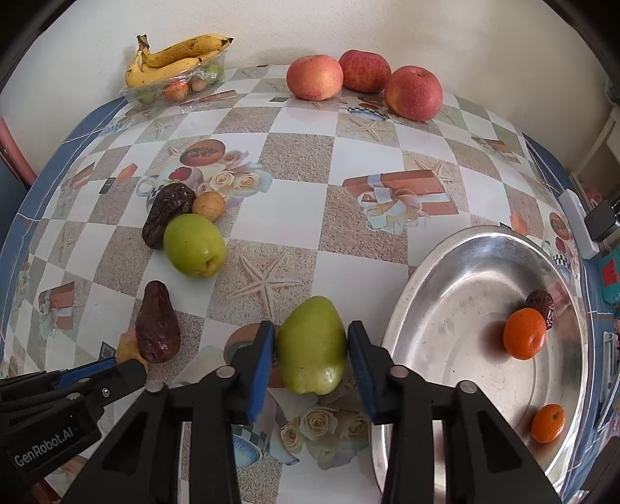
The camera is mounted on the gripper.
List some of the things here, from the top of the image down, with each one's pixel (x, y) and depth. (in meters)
- red apple: [364, 72]; 0.237 m
- red apple: [316, 77]; 0.216 m
- clear plastic container: [198, 81]; 0.262 m
- red apple: [414, 93]; 0.204 m
- dark red dried date: [174, 199]; 0.152 m
- small brown longan: [210, 205]; 0.159 m
- dark red dried date: [157, 334]; 0.112 m

